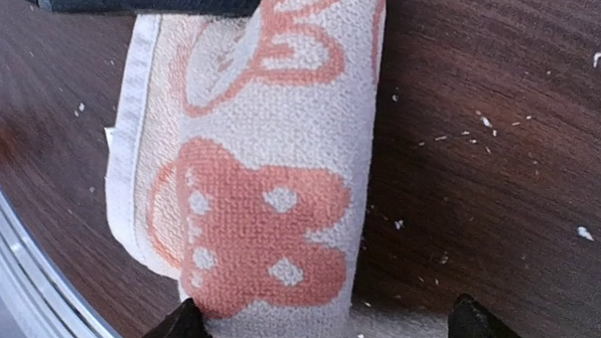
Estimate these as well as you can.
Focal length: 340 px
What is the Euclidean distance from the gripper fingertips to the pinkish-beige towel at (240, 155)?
0.055 metres
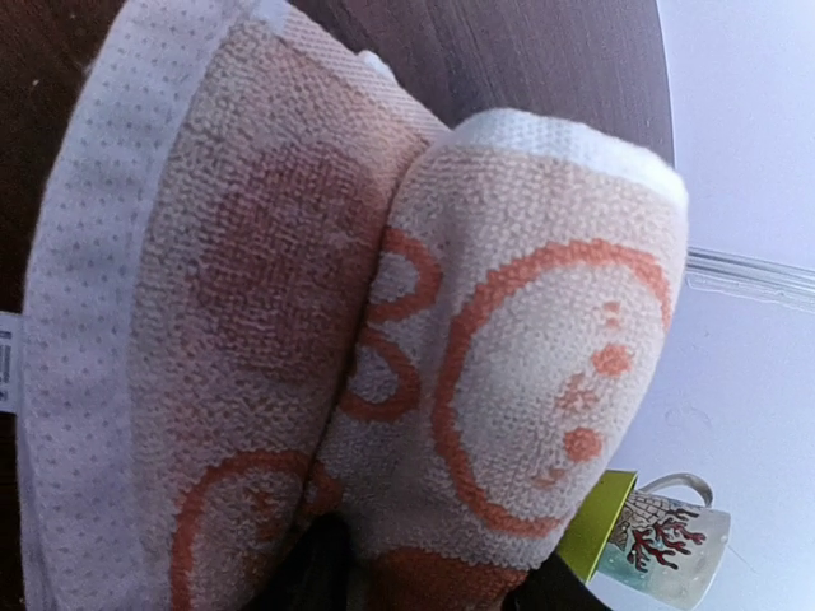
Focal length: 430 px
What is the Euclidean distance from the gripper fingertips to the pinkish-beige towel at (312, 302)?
0.061 metres
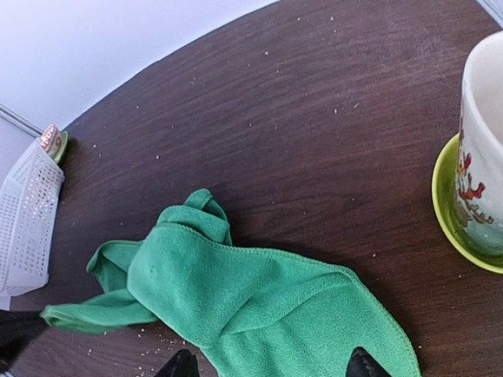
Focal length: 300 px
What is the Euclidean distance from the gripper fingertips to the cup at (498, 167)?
0.114 metres
